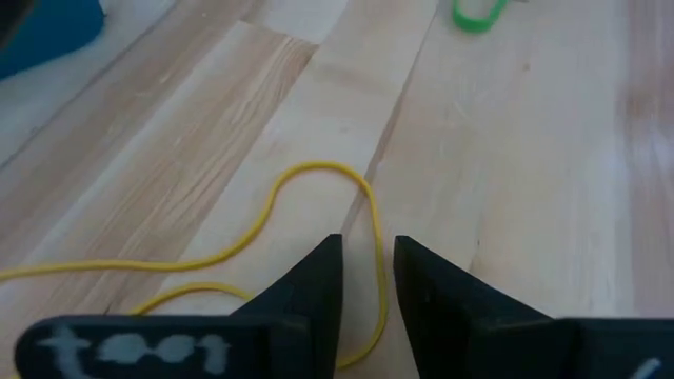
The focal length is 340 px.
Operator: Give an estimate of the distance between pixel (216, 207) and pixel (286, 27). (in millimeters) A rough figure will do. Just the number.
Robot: 79
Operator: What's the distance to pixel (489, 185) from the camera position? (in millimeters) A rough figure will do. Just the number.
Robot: 98
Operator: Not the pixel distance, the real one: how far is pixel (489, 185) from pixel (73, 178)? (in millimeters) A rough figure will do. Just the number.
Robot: 121
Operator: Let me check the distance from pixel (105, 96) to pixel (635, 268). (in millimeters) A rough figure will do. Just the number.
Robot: 166
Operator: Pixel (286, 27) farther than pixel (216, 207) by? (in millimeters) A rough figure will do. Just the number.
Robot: 36
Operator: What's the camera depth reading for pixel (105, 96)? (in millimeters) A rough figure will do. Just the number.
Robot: 112
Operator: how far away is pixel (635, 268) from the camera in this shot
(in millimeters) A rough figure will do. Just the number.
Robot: 89
